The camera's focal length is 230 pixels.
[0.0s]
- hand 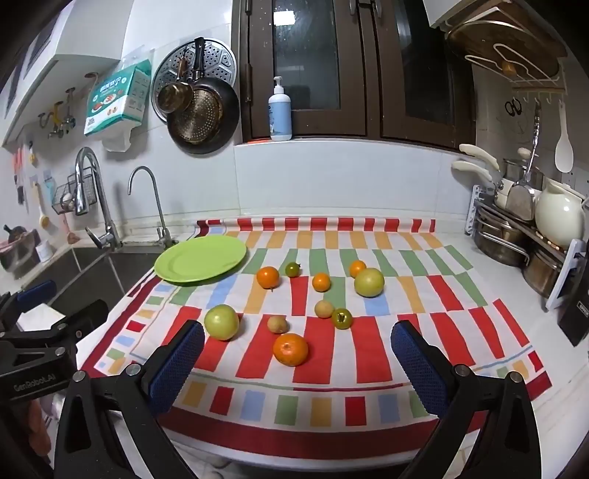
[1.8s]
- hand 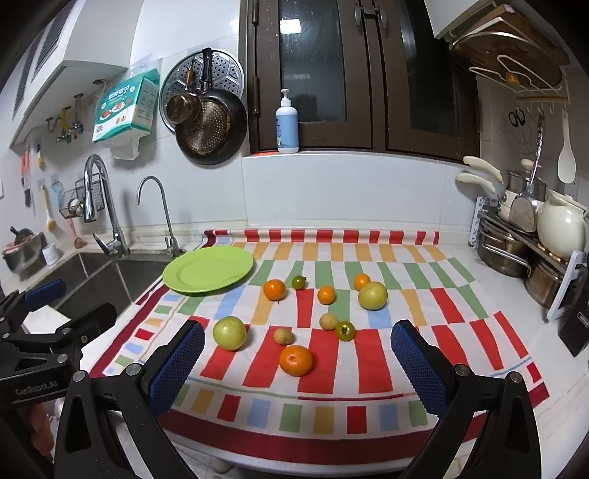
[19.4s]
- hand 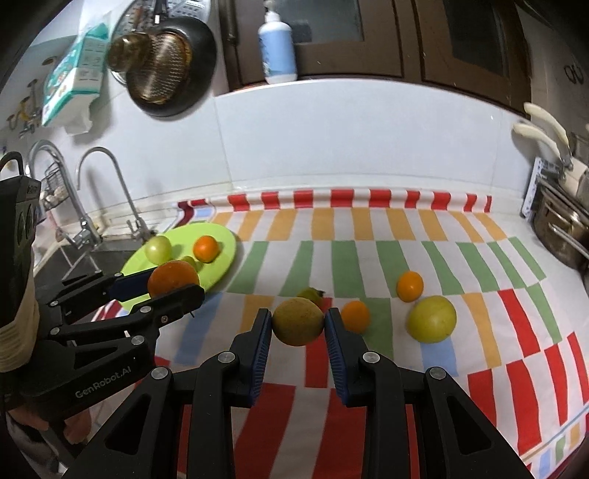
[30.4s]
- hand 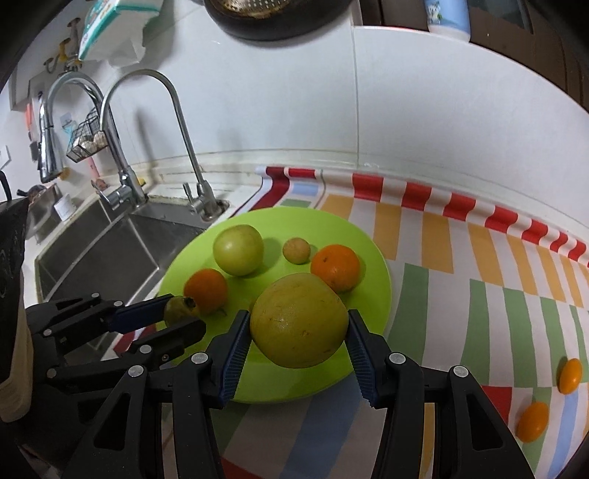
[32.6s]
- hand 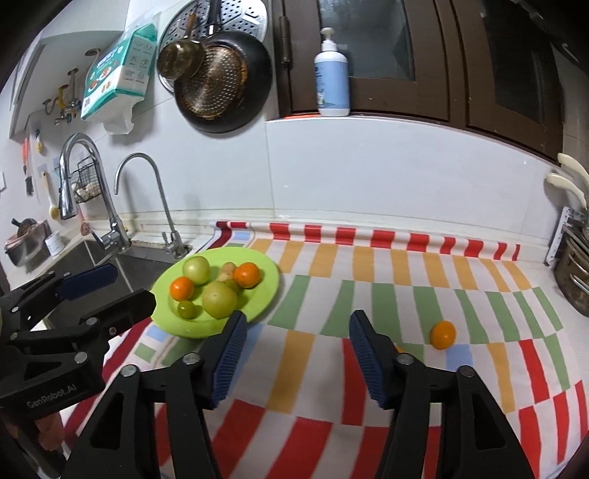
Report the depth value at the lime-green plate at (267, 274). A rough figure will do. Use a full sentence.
The image puts the lime-green plate at (267, 274) at a depth of 36 cm.
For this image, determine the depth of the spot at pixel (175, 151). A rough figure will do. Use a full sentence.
The spot at pixel (175, 151) sits 46 cm from the camera.
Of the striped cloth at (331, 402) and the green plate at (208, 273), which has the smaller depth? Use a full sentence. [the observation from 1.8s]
For the striped cloth at (331, 402) versus the green plate at (208, 273), closer to the camera is the striped cloth.
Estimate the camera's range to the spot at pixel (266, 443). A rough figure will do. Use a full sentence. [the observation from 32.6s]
Looking through the camera, the spot at pixel (266, 443) is about 16 cm away.
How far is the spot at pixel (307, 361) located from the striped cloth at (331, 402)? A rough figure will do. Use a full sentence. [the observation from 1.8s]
The actual distance between the spot at pixel (307, 361) and the striped cloth at (331, 402) is close to 6 cm.
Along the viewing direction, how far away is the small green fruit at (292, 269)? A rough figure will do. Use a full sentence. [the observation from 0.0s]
The camera sees the small green fruit at (292, 269) at a depth of 42 cm.
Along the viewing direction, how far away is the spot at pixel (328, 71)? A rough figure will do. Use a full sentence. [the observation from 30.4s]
The spot at pixel (328, 71) sits 22 cm from the camera.
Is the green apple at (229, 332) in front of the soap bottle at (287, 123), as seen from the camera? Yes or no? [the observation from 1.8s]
yes
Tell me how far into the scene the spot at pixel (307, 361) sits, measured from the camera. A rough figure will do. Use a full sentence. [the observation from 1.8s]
The camera is separated from the spot at pixel (307, 361) by 26 cm.
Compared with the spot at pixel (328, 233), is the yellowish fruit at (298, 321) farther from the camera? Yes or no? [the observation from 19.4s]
no
